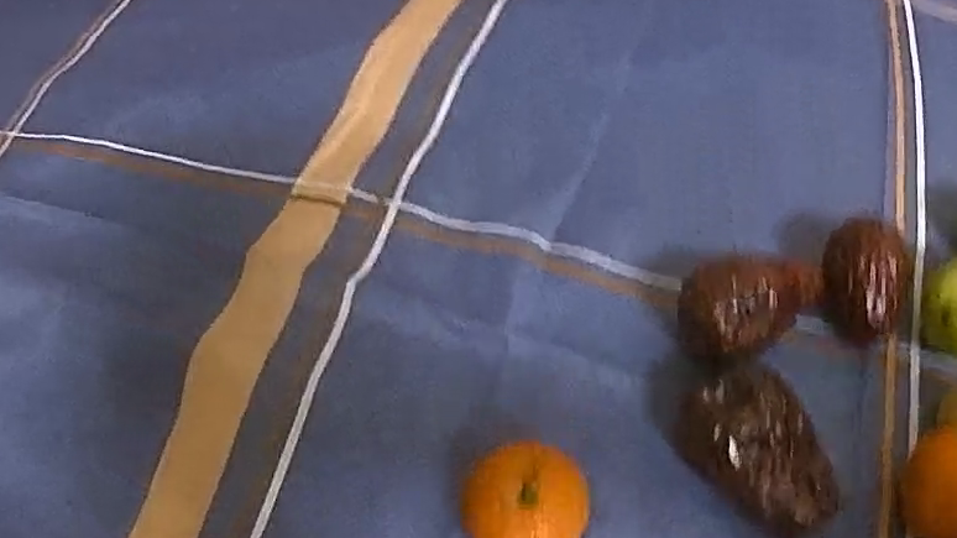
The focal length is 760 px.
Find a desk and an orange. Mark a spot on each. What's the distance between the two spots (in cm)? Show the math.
Desk: pixel (90, 329), depth ≈ 24.8 cm
Orange: pixel (526, 505), depth ≈ 19.7 cm
Gap in the image plane ≈ 17.7 cm
Depth gap = 24.8 − 19.7 = 5.1 cm
Distance = √(gap in the image plane² + depth gap²) = √(17.7² + 5.1²) = 18.4 cm
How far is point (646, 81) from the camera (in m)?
0.311
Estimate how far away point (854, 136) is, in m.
0.297
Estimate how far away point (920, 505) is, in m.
0.201
